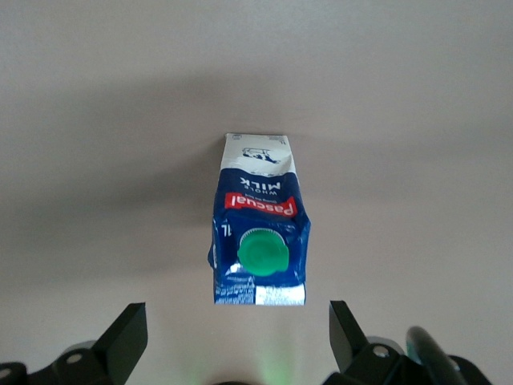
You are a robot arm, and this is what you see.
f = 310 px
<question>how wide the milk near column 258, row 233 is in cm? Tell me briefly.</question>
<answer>Measured across, the milk near column 258, row 233 comes to 6.9 cm.</answer>
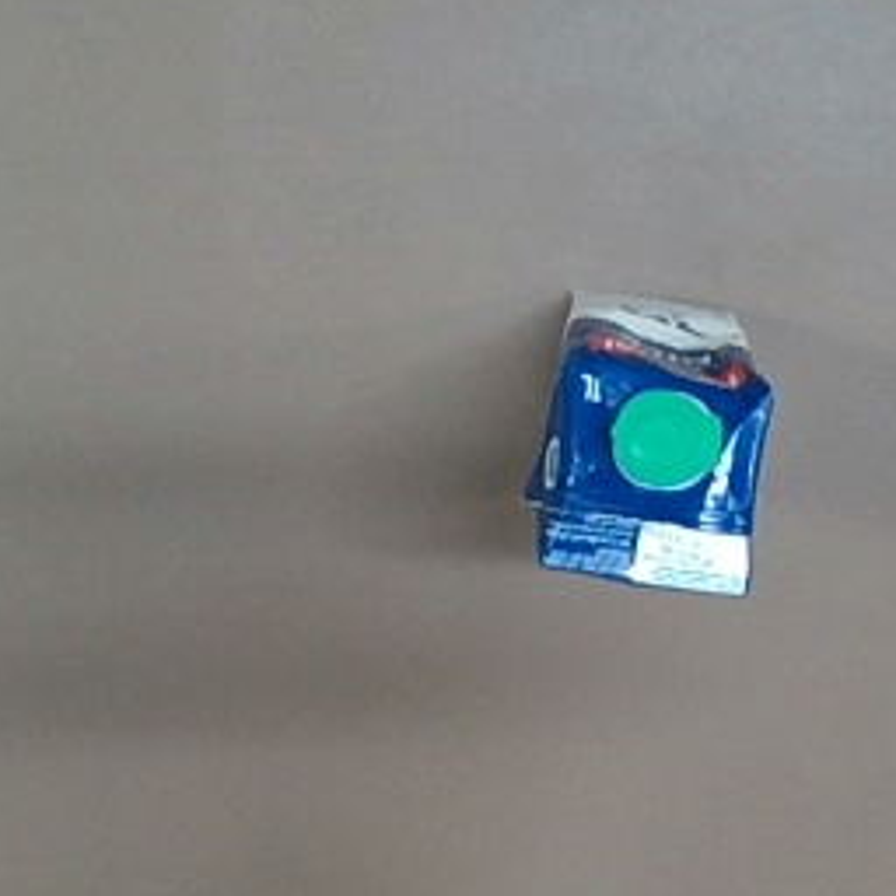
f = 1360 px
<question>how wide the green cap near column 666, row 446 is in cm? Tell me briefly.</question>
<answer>Measured across, the green cap near column 666, row 446 comes to 3.5 cm.</answer>
